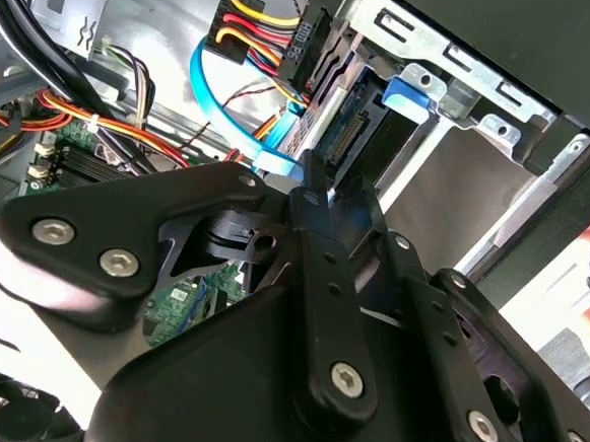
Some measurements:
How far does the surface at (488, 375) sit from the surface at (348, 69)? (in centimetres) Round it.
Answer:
Roughly 11 centimetres in a straight line.
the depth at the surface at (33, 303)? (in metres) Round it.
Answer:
I'd estimate 0.07 metres.
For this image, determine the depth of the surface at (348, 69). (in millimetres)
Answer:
Roughly 150 millimetres.
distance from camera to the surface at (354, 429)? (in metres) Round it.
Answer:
Somewhere near 0.06 metres.
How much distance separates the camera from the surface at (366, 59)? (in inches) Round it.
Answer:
That's 6 inches.
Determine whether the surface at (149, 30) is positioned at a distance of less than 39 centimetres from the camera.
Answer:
yep
